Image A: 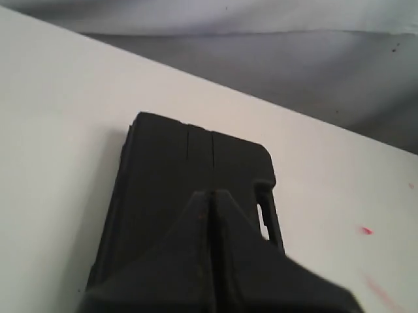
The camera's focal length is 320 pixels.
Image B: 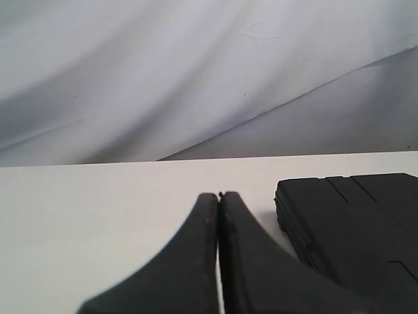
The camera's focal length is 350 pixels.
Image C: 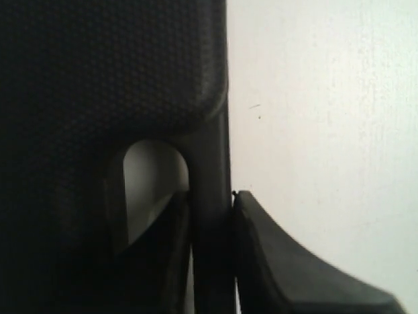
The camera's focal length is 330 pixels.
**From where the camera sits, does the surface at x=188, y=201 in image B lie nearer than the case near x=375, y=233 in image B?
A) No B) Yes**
A

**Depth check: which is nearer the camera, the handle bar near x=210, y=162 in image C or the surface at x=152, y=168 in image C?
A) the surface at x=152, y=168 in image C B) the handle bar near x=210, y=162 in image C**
B

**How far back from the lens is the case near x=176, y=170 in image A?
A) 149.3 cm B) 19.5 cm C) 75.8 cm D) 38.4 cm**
D

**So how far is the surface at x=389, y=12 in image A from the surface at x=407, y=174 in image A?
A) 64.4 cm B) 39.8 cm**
B

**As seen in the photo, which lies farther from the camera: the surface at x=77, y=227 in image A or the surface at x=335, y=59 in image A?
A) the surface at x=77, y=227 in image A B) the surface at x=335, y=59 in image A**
B

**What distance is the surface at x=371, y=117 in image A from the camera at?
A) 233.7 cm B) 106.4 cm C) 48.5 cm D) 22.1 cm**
B

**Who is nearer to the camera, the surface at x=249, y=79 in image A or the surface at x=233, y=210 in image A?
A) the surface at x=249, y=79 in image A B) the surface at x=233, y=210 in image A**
B

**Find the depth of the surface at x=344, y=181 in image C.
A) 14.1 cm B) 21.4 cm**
A

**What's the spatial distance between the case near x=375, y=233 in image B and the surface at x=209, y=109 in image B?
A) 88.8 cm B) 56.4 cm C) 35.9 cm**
B

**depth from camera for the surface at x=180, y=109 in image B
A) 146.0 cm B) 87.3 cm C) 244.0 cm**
B

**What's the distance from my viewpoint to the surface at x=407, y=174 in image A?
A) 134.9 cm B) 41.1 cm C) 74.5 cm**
C

